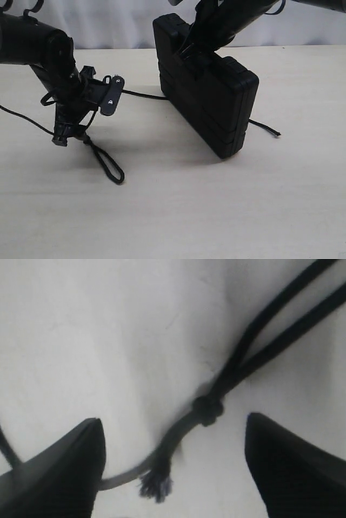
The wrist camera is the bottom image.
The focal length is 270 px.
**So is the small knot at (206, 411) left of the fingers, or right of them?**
right

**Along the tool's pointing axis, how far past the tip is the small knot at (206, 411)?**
1.9 inches

